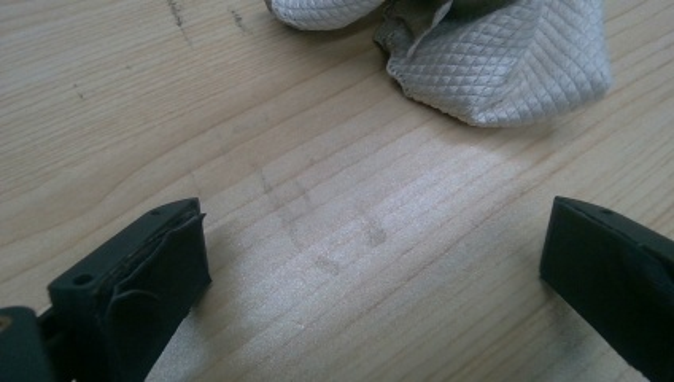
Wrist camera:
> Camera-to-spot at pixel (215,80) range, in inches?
4.9
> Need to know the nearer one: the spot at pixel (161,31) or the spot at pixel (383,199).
spot at pixel (383,199)
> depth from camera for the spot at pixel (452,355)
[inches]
3.5
